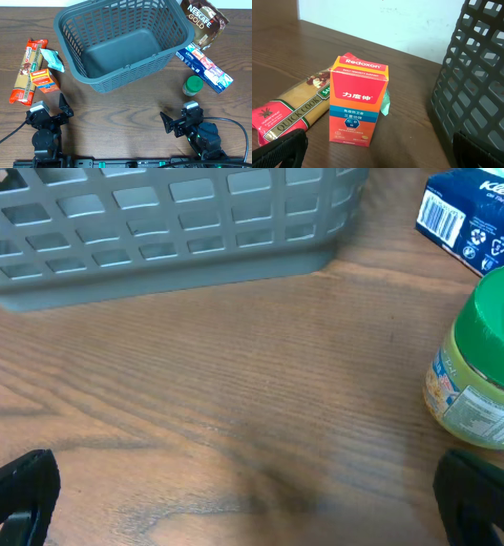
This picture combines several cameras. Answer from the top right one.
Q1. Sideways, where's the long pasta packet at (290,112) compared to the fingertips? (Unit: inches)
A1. 5.7 inches to the left

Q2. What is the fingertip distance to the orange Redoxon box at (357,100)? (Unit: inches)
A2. Approx. 4.2 inches

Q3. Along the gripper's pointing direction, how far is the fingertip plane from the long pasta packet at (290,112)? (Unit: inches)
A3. Approx. 5.1 inches

